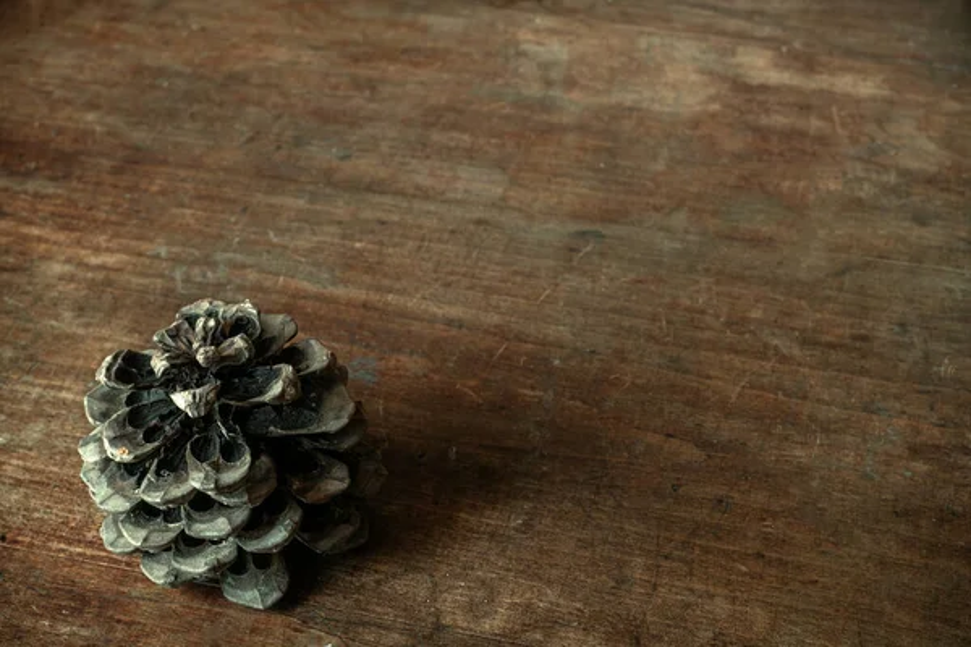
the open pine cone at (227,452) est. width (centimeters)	6.7
